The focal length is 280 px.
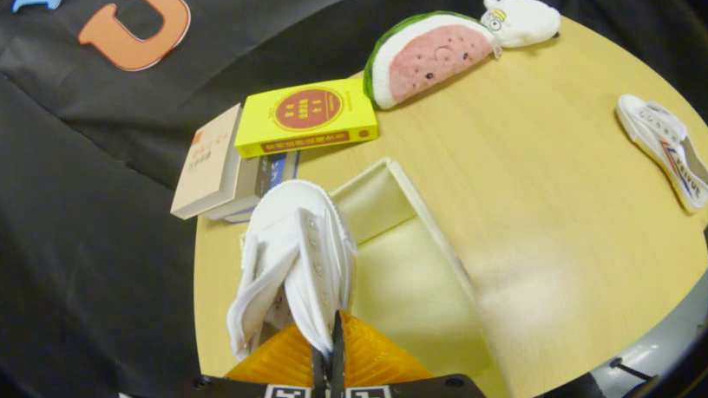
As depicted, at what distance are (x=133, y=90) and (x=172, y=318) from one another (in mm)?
853

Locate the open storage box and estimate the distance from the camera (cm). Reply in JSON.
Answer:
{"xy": [412, 265], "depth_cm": 35.6}

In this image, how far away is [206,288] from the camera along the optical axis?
0.524 meters

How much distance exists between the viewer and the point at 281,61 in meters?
0.653

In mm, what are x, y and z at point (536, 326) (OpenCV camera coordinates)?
(219, 175, 242)

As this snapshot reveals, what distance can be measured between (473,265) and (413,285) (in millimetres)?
83

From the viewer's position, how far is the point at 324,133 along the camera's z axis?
0.481m

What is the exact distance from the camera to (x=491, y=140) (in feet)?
1.325

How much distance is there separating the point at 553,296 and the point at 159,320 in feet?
3.383

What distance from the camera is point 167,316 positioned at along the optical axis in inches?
27.92

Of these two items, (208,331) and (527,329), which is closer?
(527,329)

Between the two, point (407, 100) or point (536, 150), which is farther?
point (407, 100)

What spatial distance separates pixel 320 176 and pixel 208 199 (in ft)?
0.746

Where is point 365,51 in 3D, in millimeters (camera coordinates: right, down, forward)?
(39, -473, 683)

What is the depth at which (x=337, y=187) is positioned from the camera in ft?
1.631

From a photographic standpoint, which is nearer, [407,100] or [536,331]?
[536,331]

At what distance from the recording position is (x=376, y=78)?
1.539 feet

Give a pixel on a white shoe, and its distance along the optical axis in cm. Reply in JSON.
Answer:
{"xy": [295, 262], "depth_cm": 13.5}

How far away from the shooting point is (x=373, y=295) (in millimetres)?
358
